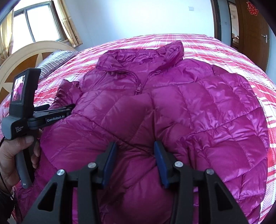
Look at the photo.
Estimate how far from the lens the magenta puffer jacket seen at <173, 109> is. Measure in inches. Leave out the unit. 5.2
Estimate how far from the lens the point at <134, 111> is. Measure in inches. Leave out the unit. 5.3
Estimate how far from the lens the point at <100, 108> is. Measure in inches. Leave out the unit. 5.5
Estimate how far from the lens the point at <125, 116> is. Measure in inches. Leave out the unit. 5.1
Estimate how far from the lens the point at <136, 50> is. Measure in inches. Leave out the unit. 11.5
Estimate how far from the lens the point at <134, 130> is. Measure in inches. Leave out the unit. 4.8
